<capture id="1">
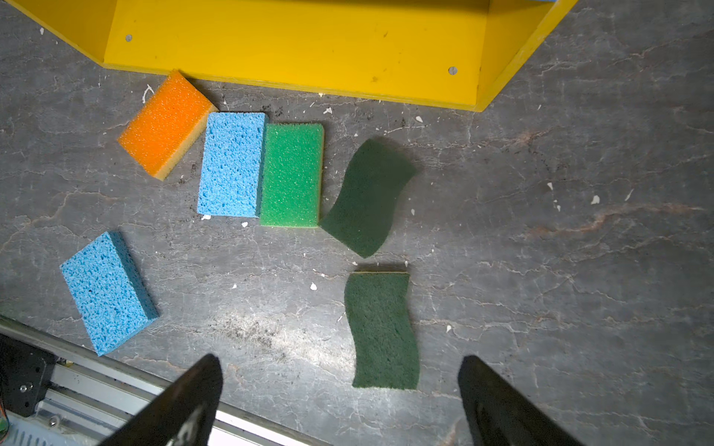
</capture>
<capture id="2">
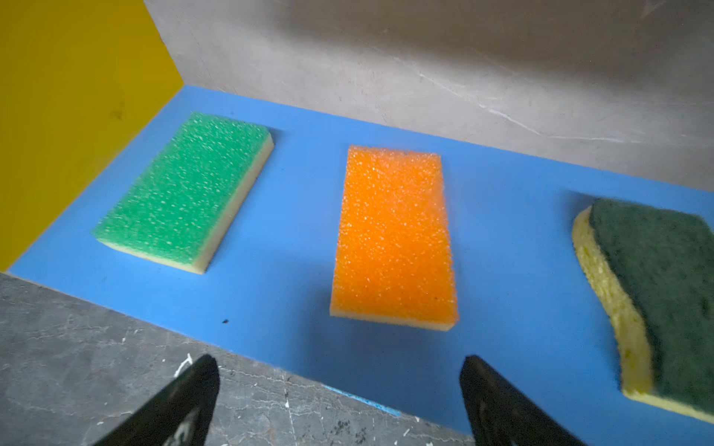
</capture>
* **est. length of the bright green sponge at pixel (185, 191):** 11.5 cm
